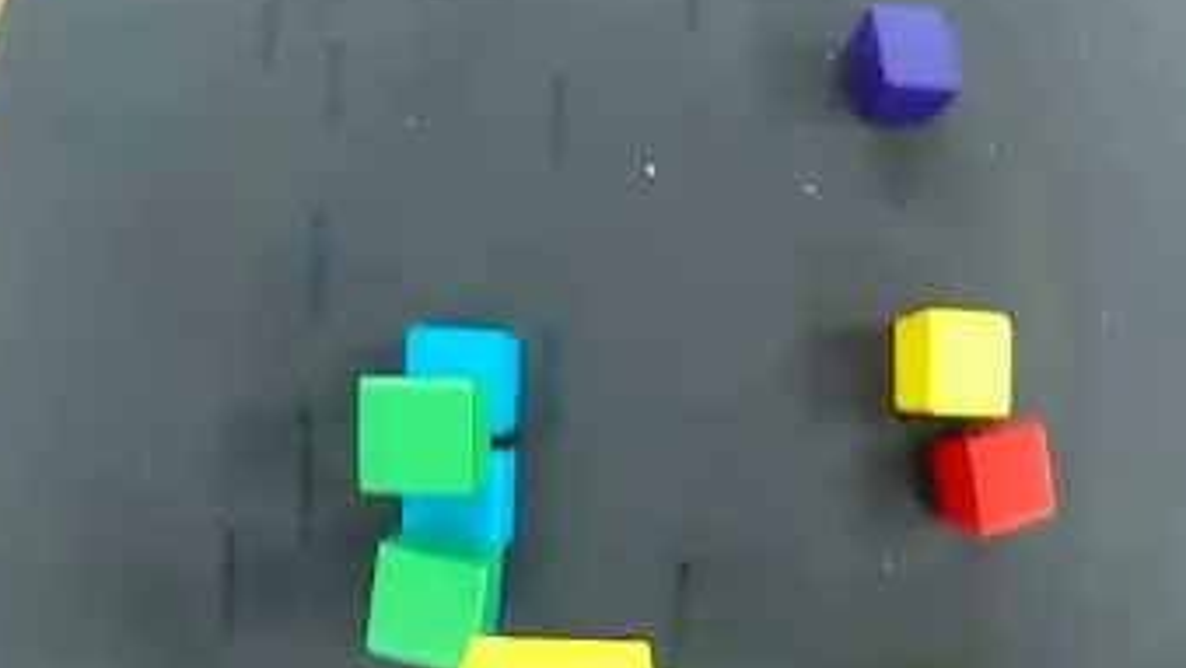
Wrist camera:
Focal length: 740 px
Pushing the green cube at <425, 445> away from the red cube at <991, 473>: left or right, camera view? left
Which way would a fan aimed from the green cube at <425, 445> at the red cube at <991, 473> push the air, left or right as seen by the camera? right
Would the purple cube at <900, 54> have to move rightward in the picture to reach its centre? no
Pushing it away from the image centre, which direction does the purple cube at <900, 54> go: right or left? right
